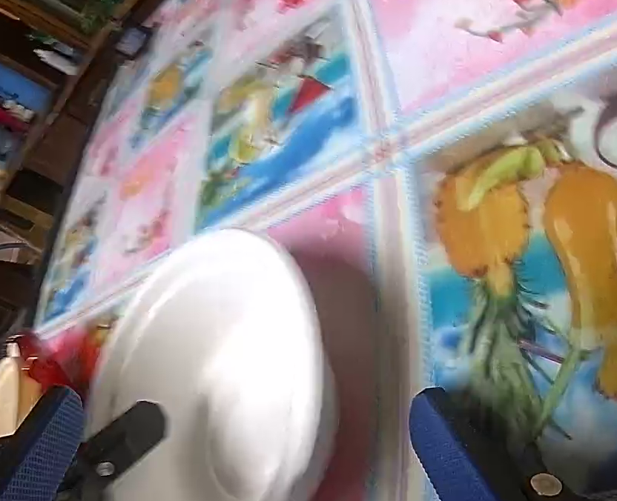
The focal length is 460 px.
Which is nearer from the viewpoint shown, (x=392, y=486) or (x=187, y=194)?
(x=392, y=486)

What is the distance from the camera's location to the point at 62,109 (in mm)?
1405

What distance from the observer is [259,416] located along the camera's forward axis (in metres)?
0.167

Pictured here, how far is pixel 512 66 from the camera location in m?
0.157

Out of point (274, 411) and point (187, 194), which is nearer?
point (274, 411)

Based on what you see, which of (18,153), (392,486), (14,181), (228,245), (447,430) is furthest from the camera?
(14,181)

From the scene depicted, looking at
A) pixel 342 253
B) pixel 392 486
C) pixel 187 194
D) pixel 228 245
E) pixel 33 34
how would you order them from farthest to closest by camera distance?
pixel 33 34
pixel 187 194
pixel 342 253
pixel 228 245
pixel 392 486

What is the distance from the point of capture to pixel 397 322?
15.0 centimetres

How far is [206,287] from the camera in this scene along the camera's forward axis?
0.175 m

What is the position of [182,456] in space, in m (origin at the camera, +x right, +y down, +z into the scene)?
(-0.052, 0.088, 0.175)

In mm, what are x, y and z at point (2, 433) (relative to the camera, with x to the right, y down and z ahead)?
(-249, 154, 293)

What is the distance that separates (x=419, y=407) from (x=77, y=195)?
1.728 feet

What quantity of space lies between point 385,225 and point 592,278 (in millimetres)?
82

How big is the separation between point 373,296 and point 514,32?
0.124 m

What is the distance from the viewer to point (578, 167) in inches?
4.92

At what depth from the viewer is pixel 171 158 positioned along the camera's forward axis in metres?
0.342

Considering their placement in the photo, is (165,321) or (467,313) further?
(165,321)

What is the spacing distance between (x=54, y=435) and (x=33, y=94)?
1.859 meters

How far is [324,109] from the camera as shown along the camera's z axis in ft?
0.751

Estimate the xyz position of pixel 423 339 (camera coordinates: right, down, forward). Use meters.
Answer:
(0.037, 0.028, 0.141)

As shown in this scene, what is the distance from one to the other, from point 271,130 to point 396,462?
192mm

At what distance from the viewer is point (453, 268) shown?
14.4 cm

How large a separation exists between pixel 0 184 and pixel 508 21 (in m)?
2.181
